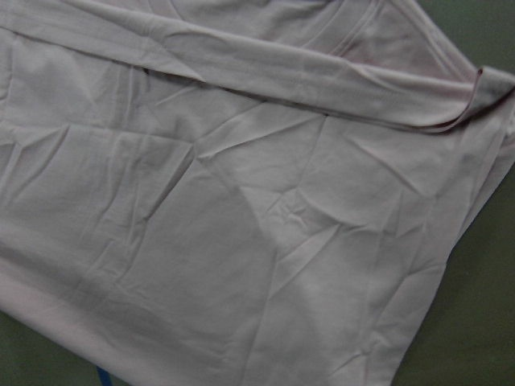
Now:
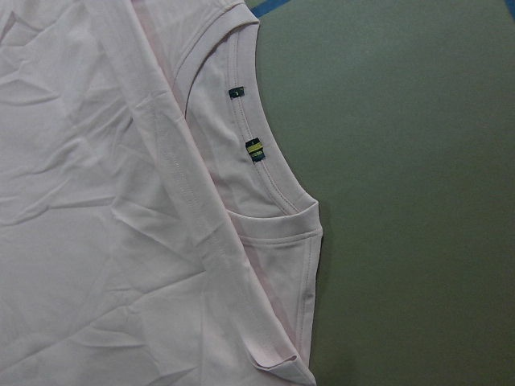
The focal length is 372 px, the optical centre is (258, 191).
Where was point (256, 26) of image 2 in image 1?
out of view
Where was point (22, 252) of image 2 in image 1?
out of view
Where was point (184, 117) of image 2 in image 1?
out of view
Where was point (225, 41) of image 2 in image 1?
out of view
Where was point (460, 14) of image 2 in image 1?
out of view
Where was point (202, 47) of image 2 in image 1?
out of view
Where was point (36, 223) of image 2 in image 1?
out of view
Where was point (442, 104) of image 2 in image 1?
out of view
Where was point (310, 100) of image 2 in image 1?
out of view
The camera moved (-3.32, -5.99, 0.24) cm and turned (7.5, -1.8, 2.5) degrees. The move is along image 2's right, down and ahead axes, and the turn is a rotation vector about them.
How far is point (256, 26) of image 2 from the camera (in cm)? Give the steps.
Same point in image 1: out of view, so can't triangulate
Depth ~ 30.2 cm
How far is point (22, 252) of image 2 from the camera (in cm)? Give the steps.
Same point in image 1: out of view, so can't triangulate
Depth ~ 35.2 cm
